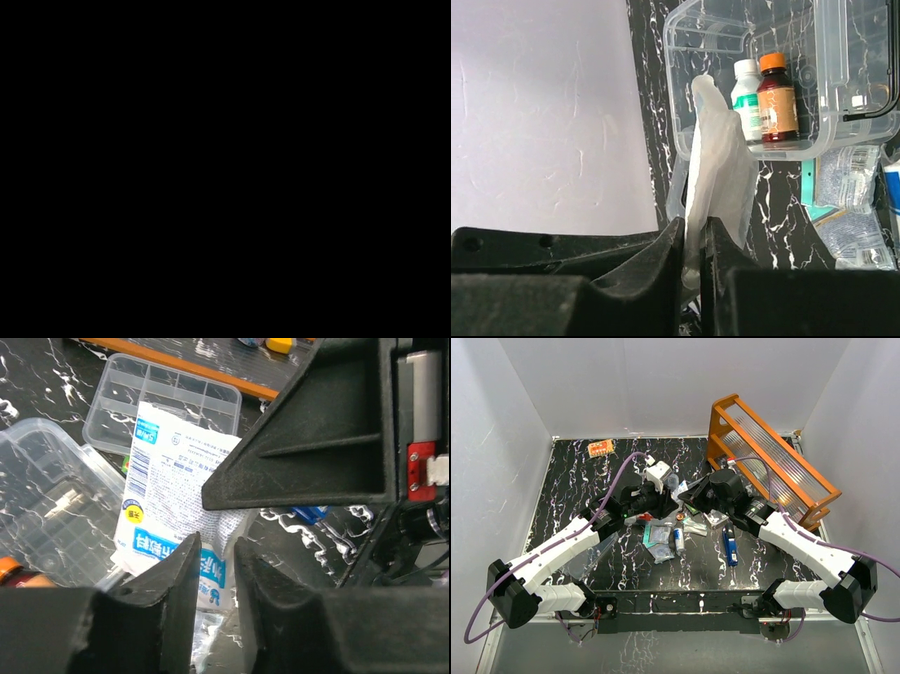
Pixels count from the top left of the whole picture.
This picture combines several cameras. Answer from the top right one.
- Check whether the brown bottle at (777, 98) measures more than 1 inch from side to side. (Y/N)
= Y
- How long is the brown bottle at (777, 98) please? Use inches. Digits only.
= 4.0
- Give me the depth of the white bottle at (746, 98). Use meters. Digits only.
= 0.390
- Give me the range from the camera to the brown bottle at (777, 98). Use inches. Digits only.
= 14.0
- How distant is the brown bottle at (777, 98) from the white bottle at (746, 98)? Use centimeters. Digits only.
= 4.8
